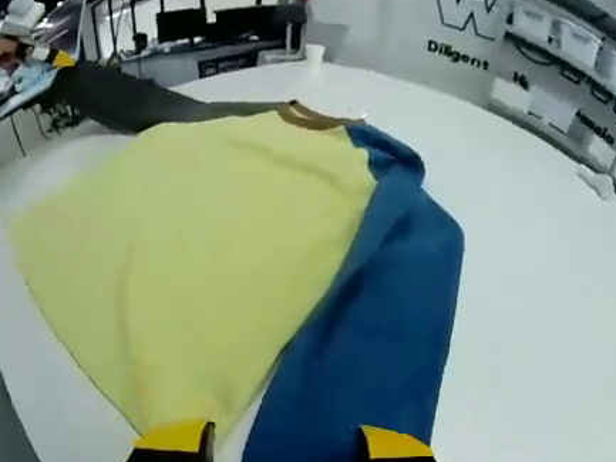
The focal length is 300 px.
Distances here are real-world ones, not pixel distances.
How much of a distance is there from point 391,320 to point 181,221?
17.8 cm

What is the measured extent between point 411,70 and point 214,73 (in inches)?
63.28

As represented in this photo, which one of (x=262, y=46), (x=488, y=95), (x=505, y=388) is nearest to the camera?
(x=505, y=388)

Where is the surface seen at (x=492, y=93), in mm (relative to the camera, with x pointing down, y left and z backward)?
(-955, -1197, -1541)

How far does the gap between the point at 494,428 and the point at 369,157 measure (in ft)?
0.927

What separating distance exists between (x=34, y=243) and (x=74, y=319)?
13.6cm

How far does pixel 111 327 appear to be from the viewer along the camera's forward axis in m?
0.149

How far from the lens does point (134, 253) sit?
20.0cm

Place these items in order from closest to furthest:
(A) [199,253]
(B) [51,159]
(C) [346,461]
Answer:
(C) [346,461] < (A) [199,253] < (B) [51,159]

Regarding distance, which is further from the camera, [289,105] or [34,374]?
[289,105]

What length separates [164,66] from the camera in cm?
193.8

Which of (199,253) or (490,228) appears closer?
(199,253)

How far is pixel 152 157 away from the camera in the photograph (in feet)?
1.078

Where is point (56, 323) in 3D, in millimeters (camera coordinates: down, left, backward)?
(55, 173, -146)

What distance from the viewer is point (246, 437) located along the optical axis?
0.113 m

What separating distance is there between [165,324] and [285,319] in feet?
0.235

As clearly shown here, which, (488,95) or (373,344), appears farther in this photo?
(488,95)

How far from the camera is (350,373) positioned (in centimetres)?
14.2

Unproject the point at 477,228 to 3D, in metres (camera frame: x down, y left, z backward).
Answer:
(-0.010, -0.167, -0.264)

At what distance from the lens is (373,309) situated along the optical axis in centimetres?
17.5

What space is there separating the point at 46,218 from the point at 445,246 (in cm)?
39.6

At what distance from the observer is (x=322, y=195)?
0.270m

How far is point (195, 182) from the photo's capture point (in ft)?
0.917
